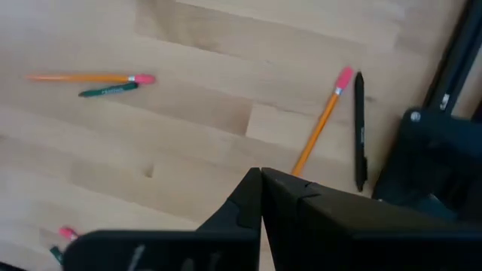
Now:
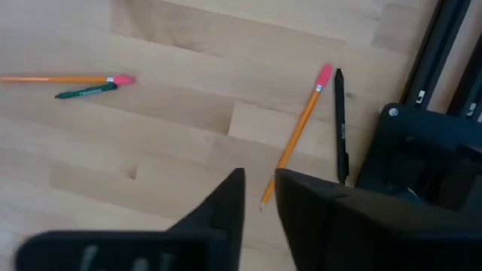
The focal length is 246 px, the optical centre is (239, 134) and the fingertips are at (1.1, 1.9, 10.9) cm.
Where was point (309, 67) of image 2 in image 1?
[329, 69]
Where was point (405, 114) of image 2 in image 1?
[428, 118]
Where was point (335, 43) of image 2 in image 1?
[356, 45]
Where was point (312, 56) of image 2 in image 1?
[332, 59]
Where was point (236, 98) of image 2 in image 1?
[254, 99]
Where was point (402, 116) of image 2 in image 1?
[425, 121]
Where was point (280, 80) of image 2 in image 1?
[299, 82]
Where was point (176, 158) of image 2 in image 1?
[192, 158]
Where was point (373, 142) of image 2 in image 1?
[393, 147]
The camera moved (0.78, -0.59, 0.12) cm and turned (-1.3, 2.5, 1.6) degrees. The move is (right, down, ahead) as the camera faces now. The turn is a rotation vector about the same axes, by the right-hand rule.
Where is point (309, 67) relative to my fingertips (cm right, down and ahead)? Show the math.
Match in image 1: (329, 69)
Lens distortion: small
With the camera's turn undone = (329, 69) rotated by (1.3, -2.5, -1.6) degrees = (316, 62)
Disparity in x = 316 - 309 = 7 px, too small to triangulate
Depth ~ 28.1 cm
Right of the camera = (x - centre x) * depth / focal length = (309 - 239) * 28.1 / 246 = 8.0 cm
Down from the camera = (y - centre y) * depth / focal length = (67 - 134) * 28.1 / 246 = -7.7 cm
Offset = (right, down, depth) - fingertips = (8.0, -7.7, 28.1) - (1.1, 1.9, 10.9) = (6.9, -9.6, 17.2) cm
If I closed now, would that point be between the fingertips? no
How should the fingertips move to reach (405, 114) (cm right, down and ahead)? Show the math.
Match in image 1: (428, 118)
Lens distortion: small
With the camera's turn undone = (428, 118) rotated by (1.3, -2.5, -1.6) degrees = (411, 108)
Disparity in x = 411 - 405 = 6 px, too small to triangulate
Depth ~ 25.8 cm
Right of the camera ~ 17.7 cm
Down from the camera ~ -2.2 cm
Offset = (right, down, depth) - fingertips = (17.7, -2.2, 25.8) - (1.1, 1.9, 10.9) = (16.6, -4.1, 14.9) cm
If I closed now, would that point be between the fingertips? no
